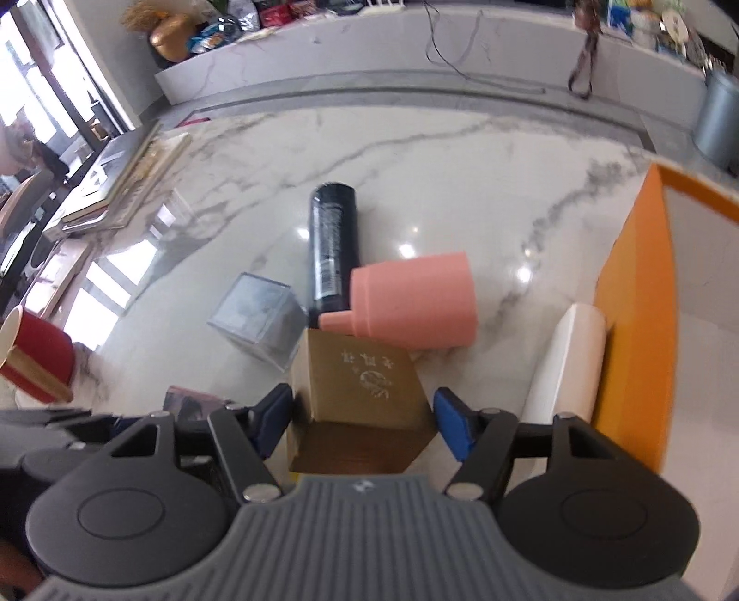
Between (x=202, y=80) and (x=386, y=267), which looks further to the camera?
(x=202, y=80)

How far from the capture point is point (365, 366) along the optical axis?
0.481ft

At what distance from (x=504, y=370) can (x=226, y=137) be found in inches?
19.23

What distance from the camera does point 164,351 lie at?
269 millimetres

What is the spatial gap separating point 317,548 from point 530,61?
159.6 centimetres

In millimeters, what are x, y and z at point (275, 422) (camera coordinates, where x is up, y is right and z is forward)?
(-41, -33, 119)

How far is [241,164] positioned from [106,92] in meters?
2.412

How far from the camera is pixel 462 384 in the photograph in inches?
8.21

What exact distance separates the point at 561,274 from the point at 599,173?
15.2 centimetres

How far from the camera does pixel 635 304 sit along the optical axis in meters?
0.129

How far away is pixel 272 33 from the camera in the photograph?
1271 millimetres

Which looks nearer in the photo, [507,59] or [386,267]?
[386,267]

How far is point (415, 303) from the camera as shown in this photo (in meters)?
0.188

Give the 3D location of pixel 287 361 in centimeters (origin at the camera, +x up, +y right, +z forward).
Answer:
(-3.5, -5.5, 23.8)

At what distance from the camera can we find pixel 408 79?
4.076ft

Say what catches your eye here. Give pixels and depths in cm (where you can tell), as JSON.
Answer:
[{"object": "orange bin", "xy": [638, 333], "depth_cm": 11.7}, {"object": "red cup", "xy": [37, 361]}, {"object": "tan cardboard box", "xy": [360, 398], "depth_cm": 13.3}, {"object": "bottle", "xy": [333, 245], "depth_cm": 24.4}, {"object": "white box", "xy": [571, 365], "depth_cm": 14.4}]

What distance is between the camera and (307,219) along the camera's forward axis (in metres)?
0.310

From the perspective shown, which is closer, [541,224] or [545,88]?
[541,224]
